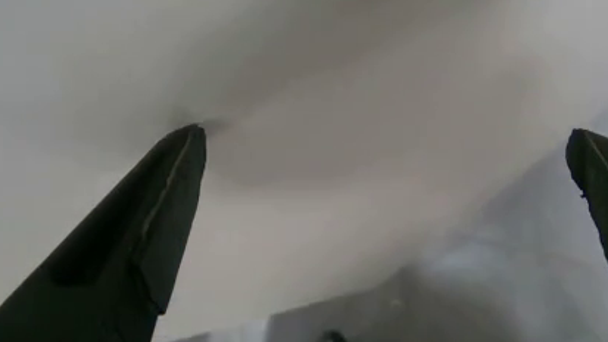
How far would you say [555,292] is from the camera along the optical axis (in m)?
0.580

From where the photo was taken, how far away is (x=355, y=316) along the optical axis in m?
0.713

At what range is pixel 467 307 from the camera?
2.072ft

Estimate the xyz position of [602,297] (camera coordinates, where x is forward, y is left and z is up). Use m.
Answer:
(0.553, -0.361, -0.153)

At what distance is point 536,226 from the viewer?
0.605 metres

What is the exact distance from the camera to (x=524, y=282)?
1.970 feet

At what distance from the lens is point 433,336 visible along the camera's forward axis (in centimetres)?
64.7

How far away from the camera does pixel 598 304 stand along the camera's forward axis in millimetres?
554

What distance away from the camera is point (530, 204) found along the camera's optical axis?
0.613 m

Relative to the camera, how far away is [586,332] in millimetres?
555

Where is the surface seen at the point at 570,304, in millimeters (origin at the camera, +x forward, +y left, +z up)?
(569, -329, -165)
